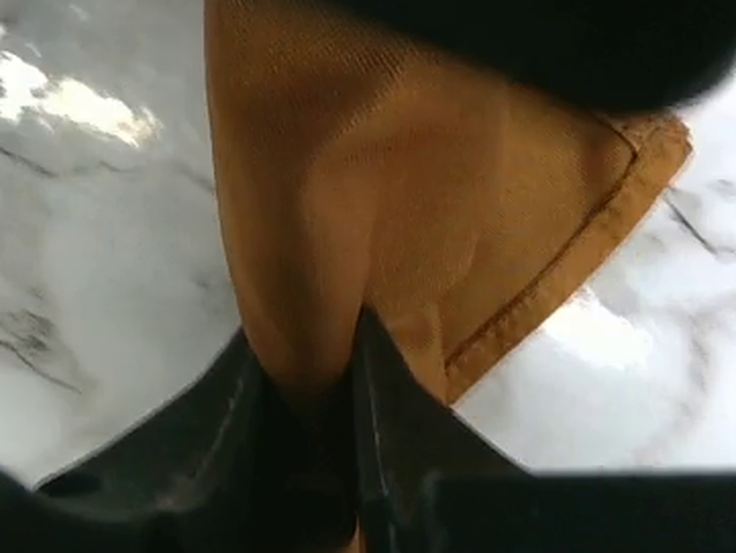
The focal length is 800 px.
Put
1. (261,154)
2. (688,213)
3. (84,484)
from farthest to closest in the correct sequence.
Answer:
1. (688,213)
2. (261,154)
3. (84,484)

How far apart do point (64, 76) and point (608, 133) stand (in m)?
0.099

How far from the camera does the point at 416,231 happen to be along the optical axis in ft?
0.482

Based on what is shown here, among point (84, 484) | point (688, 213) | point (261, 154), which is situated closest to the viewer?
point (84, 484)

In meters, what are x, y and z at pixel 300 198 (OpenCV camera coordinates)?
(-0.011, -0.013, 0.130)

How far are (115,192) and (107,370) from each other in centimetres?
3.7

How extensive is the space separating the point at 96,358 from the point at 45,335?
0.011 metres

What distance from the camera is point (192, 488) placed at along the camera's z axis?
0.237ft

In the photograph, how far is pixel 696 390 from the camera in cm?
17.3

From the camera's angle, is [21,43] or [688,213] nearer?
[21,43]

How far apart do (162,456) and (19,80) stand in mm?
84

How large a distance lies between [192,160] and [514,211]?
6.1 centimetres

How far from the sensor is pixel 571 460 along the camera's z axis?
0.581 ft

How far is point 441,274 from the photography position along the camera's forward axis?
15.3 cm

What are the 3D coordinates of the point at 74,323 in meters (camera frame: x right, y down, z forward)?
(-0.057, 0.009, 0.154)

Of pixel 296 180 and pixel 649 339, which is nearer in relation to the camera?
pixel 296 180

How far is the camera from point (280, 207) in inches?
5.12

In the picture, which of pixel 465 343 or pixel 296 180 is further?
pixel 465 343

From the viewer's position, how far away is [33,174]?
14.2 cm

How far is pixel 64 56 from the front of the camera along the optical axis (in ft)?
0.440

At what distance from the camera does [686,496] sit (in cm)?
3.4

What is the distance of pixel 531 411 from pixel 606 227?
1.69 inches

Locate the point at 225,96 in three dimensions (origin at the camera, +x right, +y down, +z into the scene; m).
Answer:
(-0.024, -0.030, 0.131)
